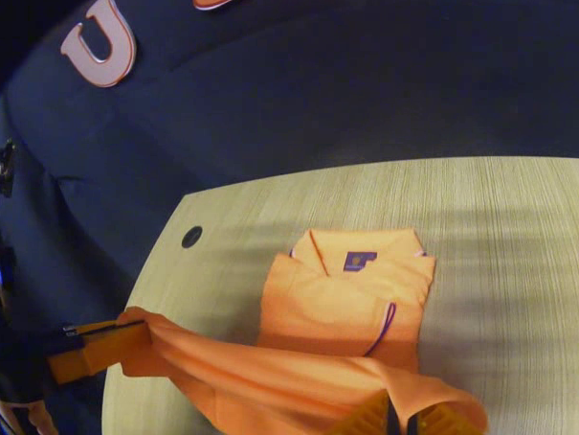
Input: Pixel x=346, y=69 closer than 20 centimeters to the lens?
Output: Nope
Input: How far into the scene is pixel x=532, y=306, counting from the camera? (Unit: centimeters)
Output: About 22.6 centimeters
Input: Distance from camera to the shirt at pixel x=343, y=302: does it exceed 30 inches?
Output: Nope
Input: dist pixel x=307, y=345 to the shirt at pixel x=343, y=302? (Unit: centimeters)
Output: About 7.0 centimeters
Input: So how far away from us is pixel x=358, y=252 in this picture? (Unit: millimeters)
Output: About 385 millimeters
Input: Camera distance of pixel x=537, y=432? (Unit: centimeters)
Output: About 13.5 centimeters
